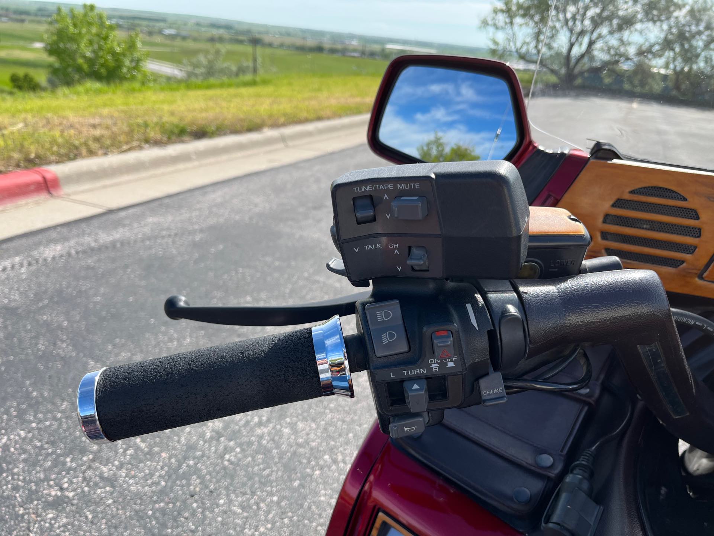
the mirror glass vs the handlebar switch housing farther = the mirror glass
the handlebar switch housing span across = 6.6 centimeters
breadth of the black foam handlebar grip at (206,384) = 3.5 centimeters
longest extent of the chrome trim ring at (332,359) = 3.7 centimeters
the black foam handlebar grip at (206,384) long side = 11.1 centimeters
